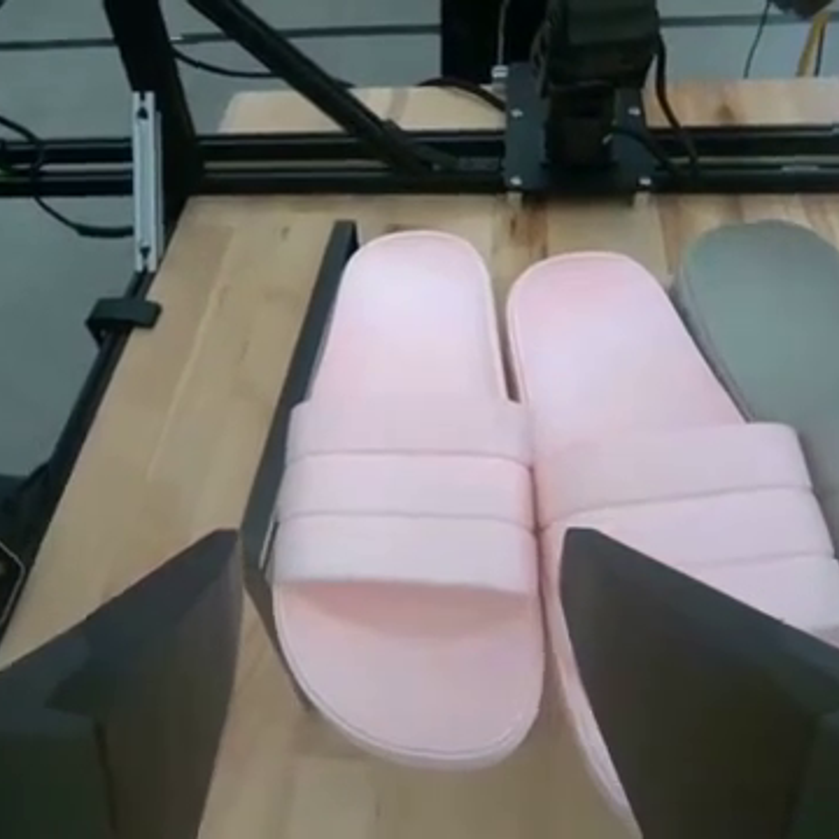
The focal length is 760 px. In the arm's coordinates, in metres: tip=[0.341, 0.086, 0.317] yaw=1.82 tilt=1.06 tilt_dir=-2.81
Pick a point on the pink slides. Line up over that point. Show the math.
Pink slides: pixel (406, 469)
Where the gripper would land: below the image
Offset right in the image ≈ -0.005 m
Offset up in the image ≈ 0.099 m
Image right, in the arm's axes = (cos(yaw), sin(yaw)) = (cos(1.82), sin(1.82)) = (-0.247, 0.969)
Image up, in the arm's axes = (-sin(yaw), cos(yaw)) = (-0.969, -0.247)
Move = offset right * image right + offset up * image up = -0.005 * (-0.247, 0.969) + 0.099 * (-0.969, -0.247) = (-0.095, -0.029) m
New position = tip + move = (0.341, 0.086) + (-0.095, -0.029) = (0.246, 0.057) m
Length of the move = sqrt((-0.095)^2 + (-0.029)^2) = 0.099 m
Lined up already (within 0.02 m)? 0.099 >= 0.02, so no
